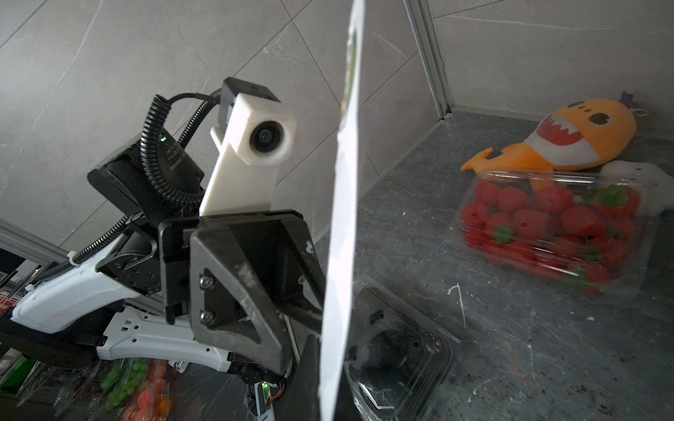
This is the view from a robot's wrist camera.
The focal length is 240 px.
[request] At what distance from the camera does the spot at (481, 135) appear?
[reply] Depth: 22.9 in.
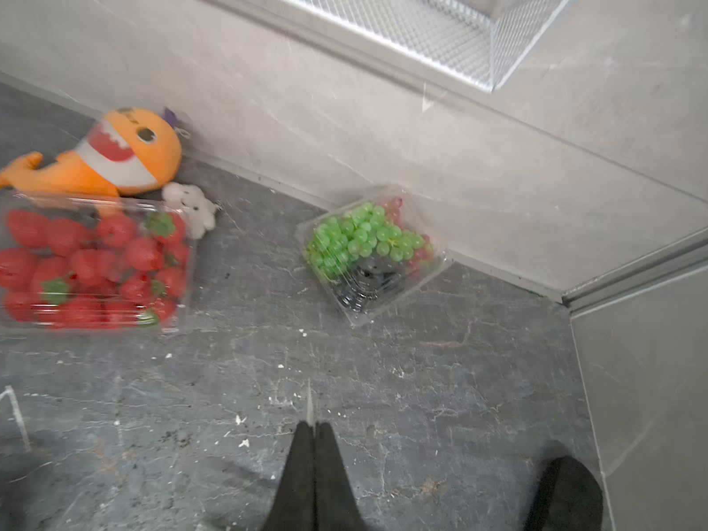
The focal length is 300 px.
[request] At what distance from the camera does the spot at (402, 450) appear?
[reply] Depth: 15.2 in.
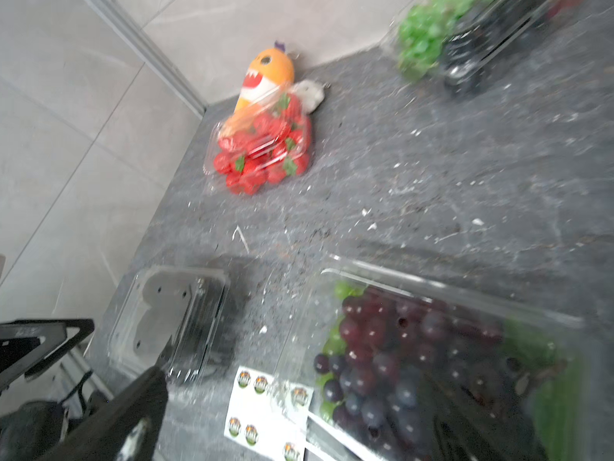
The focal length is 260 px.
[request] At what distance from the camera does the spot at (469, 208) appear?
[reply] Depth: 11.5 in.
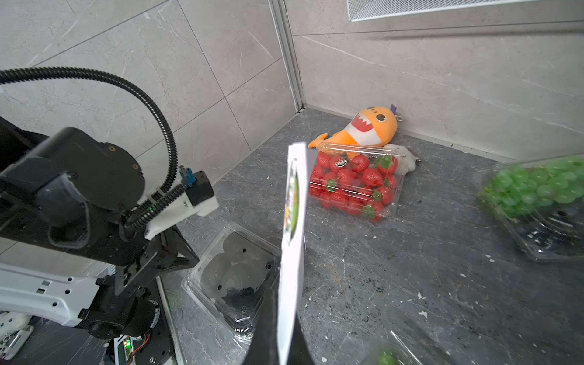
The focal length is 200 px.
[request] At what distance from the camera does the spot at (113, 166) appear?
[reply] Depth: 7.1 in.
